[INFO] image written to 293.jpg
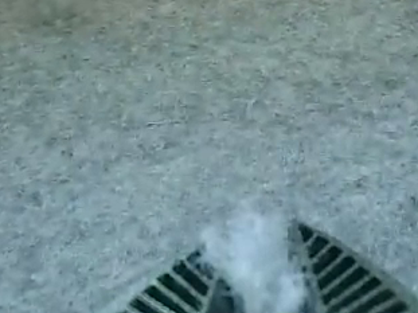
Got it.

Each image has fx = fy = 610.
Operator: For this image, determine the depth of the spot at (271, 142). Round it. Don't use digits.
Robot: twenty-seven centimetres
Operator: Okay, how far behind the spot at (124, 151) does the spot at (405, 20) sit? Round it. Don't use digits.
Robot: five centimetres
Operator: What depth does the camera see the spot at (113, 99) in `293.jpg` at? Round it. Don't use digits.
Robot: thirty centimetres
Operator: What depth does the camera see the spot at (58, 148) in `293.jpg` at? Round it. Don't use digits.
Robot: twenty-eight centimetres
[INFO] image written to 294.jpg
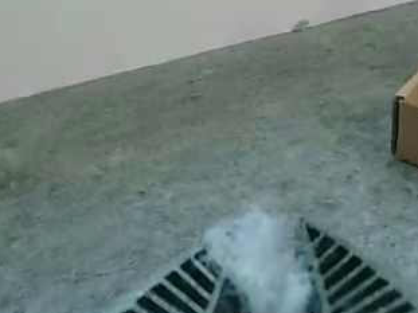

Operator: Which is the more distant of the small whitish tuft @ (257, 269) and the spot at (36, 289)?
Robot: the spot at (36, 289)
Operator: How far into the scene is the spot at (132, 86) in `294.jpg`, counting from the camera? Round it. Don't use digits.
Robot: forty-six centimetres
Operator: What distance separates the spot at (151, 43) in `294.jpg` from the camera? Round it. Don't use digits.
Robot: forty-seven centimetres
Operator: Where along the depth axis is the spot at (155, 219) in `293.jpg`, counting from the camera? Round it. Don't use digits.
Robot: twenty-five centimetres
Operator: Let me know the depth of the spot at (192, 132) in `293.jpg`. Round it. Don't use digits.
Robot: twenty-eight centimetres
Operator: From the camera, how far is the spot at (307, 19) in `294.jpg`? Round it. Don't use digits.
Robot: fifty-one centimetres
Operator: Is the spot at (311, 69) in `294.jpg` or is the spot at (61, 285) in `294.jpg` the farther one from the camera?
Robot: the spot at (311, 69) in `294.jpg`
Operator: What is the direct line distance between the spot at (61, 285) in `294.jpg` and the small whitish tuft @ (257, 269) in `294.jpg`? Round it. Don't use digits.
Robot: twenty-one centimetres
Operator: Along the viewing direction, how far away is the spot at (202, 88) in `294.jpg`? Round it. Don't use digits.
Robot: forty-four centimetres
